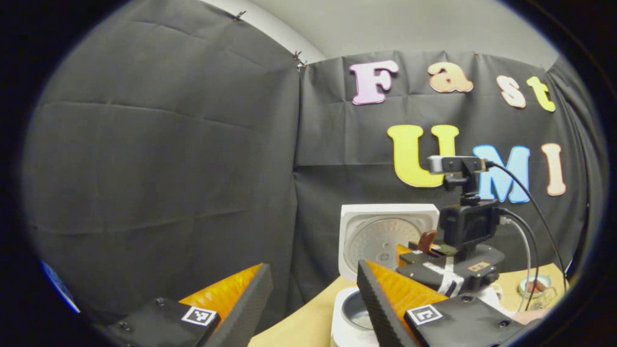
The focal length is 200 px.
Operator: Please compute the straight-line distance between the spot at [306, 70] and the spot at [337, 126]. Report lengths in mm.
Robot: That's roughly 607 mm.
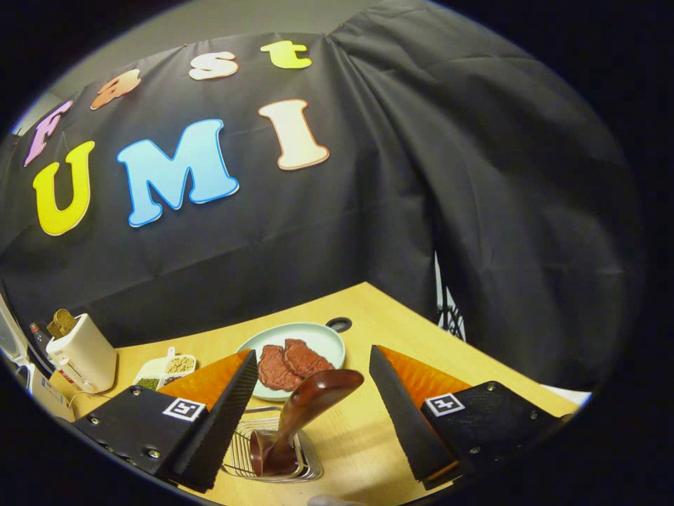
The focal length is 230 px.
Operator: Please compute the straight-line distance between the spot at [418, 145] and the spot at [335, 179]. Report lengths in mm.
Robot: That's roughly 295 mm.
